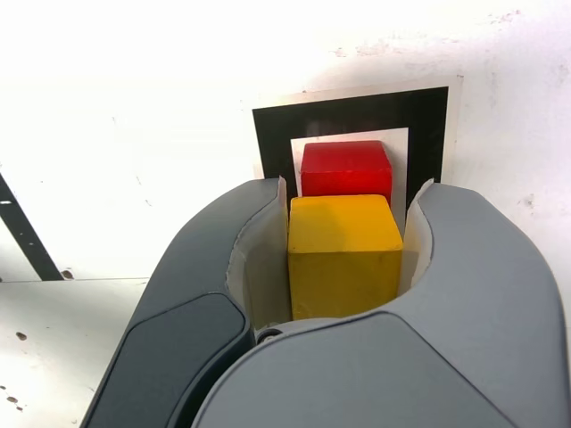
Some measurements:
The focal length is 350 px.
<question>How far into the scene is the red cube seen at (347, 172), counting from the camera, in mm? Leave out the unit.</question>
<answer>153</answer>
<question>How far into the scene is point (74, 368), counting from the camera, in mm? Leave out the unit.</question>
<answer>323</answer>
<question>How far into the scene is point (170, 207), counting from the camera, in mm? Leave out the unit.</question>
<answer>219</answer>
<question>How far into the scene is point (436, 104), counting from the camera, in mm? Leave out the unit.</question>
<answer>171</answer>
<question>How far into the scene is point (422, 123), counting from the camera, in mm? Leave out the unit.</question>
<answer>177</answer>
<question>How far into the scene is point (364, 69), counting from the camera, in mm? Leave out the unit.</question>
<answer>167</answer>
